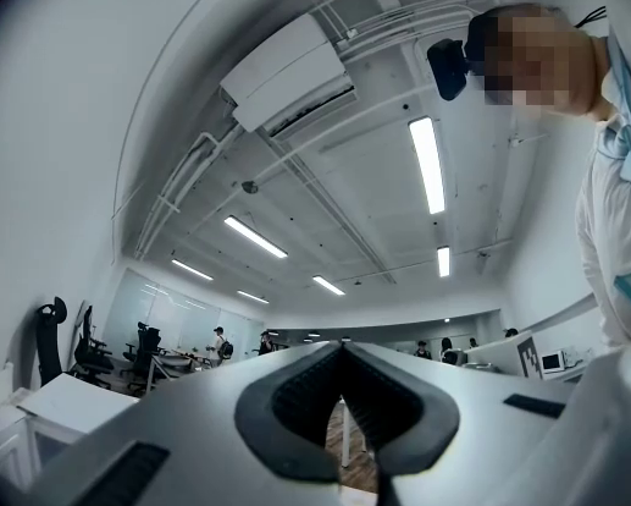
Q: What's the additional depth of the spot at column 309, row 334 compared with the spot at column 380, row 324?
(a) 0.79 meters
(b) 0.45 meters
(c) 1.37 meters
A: (a)
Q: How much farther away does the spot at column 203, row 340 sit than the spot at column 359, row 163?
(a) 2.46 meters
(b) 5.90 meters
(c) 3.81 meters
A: (a)
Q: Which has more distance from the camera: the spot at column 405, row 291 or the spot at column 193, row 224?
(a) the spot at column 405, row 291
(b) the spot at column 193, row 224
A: (a)
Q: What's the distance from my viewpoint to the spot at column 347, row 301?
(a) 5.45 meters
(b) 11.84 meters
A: (a)
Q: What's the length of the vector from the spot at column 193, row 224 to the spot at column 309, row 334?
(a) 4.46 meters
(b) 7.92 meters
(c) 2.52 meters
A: (a)
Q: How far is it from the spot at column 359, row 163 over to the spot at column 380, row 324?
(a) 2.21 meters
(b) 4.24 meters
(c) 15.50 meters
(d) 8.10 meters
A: (b)
